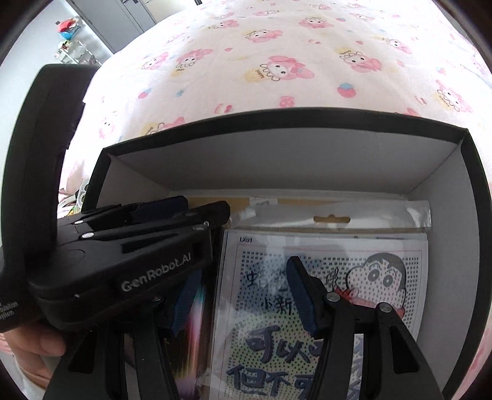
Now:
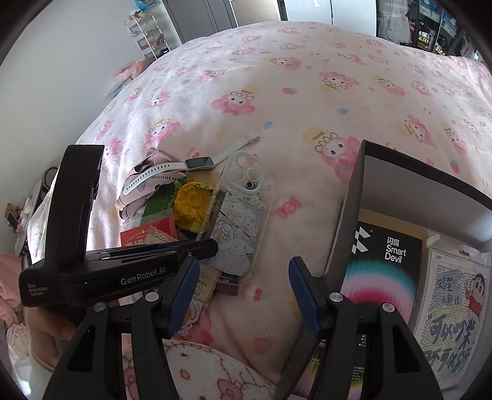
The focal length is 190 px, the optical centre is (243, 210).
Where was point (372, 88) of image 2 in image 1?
[229, 48]
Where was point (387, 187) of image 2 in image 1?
[155, 170]
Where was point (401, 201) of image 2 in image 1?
[181, 177]
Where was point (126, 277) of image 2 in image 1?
on the gripper
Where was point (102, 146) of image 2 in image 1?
moved
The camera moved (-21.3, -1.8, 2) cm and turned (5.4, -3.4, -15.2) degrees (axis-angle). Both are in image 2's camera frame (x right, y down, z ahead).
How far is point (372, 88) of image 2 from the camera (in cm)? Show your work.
Match in image 1: (229, 48)
Lens distortion: too large to triangulate
Estimated depth ≈ 27.9 cm
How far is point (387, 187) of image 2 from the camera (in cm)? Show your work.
Match in image 1: (155, 170)
Lens distortion: too large to triangulate
Estimated depth ≈ 15.4 cm
